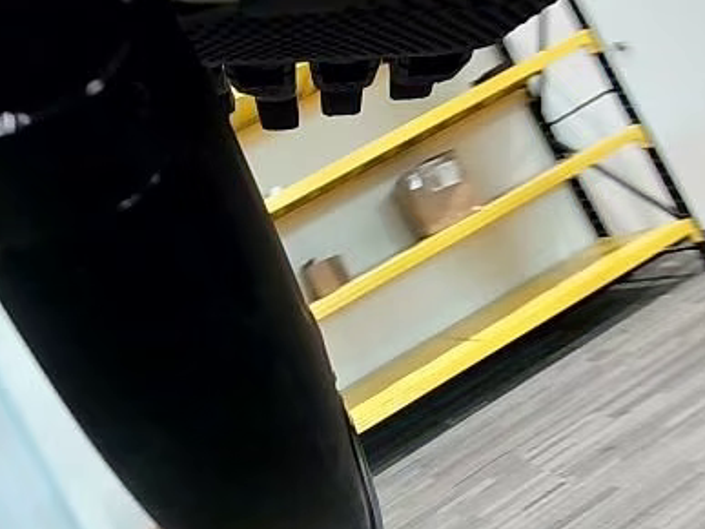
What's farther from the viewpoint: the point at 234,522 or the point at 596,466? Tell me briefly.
The point at 596,466 is the more distant one.

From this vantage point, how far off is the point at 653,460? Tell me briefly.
Maybe 43.8 in.

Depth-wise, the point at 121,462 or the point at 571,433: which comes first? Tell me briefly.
The point at 121,462 is the nearer one.

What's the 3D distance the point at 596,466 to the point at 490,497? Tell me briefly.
It's about 9.0 in.

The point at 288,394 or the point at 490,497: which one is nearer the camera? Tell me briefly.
It's the point at 288,394.

